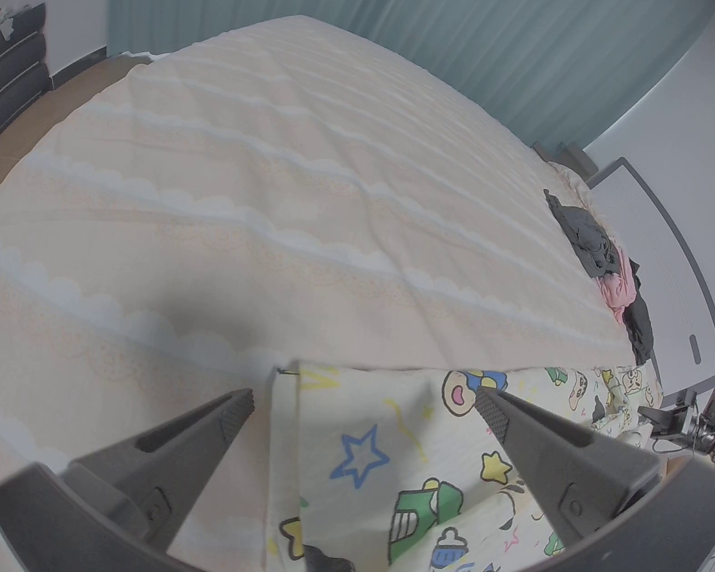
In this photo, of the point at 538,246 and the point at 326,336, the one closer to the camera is the point at 326,336.
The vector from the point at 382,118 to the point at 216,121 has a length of 21.2 cm.
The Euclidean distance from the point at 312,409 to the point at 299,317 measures 4.5 cm.
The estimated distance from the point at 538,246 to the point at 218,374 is 42.5 cm.
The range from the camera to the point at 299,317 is 11.9 cm.
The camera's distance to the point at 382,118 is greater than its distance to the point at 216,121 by 11.9 cm.
